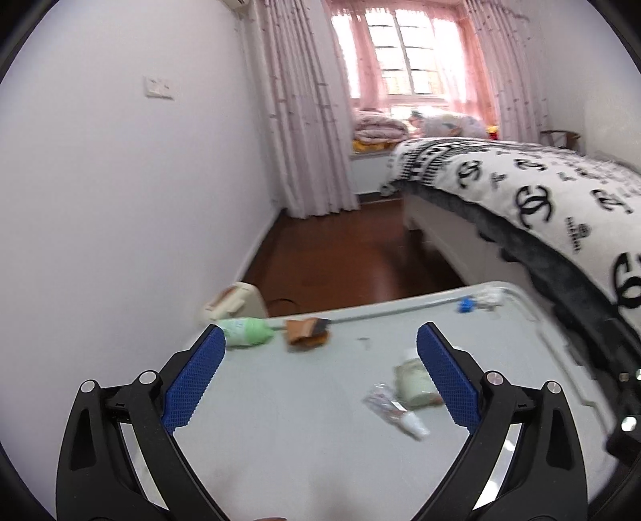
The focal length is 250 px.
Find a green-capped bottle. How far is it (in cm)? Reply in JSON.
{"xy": [246, 332], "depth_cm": 37.5}
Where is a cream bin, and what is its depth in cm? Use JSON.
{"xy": [236, 307], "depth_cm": 75.5}
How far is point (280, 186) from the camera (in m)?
1.97
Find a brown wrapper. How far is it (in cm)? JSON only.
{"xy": [307, 335], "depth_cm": 35.1}
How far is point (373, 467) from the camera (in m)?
0.19
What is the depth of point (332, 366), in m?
0.33
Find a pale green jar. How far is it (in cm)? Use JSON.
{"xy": [413, 383], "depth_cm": 25.1}
